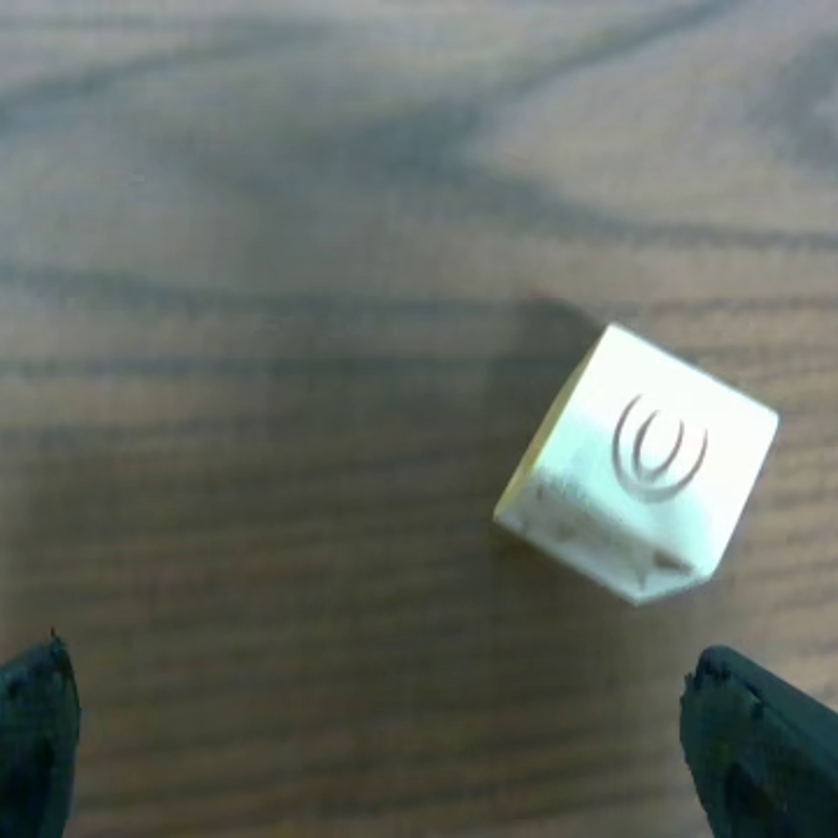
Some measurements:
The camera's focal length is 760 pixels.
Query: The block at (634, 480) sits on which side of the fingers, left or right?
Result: right
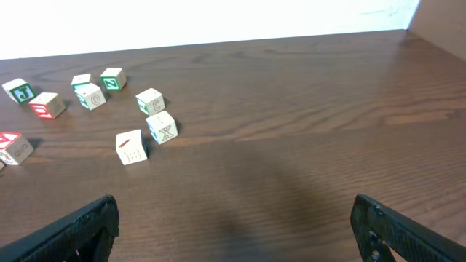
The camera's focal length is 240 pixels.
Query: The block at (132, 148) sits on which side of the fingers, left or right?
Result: left
